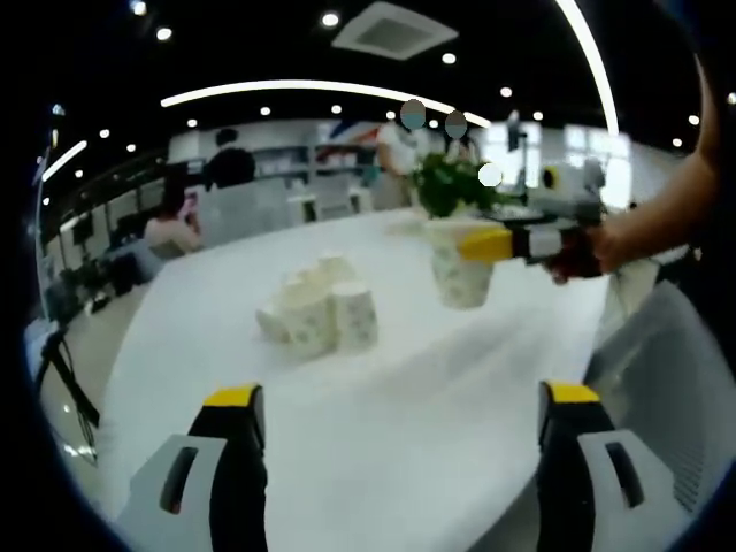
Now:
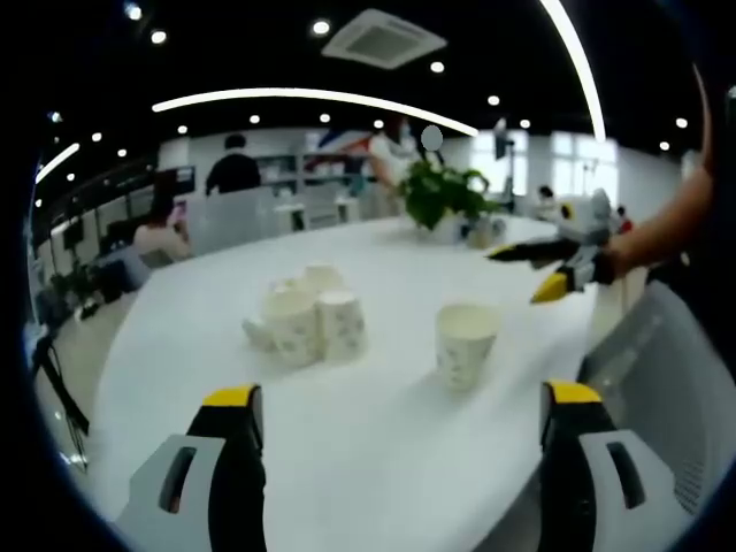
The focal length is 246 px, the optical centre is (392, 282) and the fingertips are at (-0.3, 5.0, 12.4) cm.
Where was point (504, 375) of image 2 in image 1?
[513, 369]
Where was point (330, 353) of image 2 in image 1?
[342, 344]
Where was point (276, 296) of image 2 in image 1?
[288, 287]
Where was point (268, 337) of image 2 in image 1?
[281, 328]
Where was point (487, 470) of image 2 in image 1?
[491, 464]
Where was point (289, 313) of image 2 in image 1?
[301, 304]
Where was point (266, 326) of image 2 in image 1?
[278, 317]
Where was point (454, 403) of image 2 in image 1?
[463, 395]
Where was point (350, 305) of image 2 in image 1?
[362, 296]
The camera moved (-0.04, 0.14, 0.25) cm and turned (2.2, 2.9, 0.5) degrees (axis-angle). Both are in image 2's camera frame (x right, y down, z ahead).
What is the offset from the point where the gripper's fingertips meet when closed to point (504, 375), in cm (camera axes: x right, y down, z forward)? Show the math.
In image 1: (513, 369)
Lens distortion: too large to triangulate
Estimated depth: about 26.9 cm
Right of the camera: about 14.0 cm
Down from the camera: about 11.6 cm
Offset = (right, down, depth) - fingertips = (14.0, 11.6, 26.9) - (-0.3, 5.0, 12.4) = (14.3, 6.6, 14.5) cm
If I closed now, would that point be between the fingertips? no
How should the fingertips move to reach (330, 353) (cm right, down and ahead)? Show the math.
In image 1: (342, 344)
Lens distortion: small
Without the rotation = (342, 344) rotated by (-2.2, -2.9, -0.5) degrees = (329, 355)
Disparity in y = 355 - 353 = 2 px, too small to triangulate
Estimated depth: about 29.8 cm
Right of the camera: about -7.9 cm
Down from the camera: about 9.1 cm
Offset = (right, down, depth) - fingertips = (-7.9, 9.1, 29.8) - (-0.3, 5.0, 12.4) = (-7.6, 4.1, 17.4) cm
If I closed now, would that point be between the fingertips? no
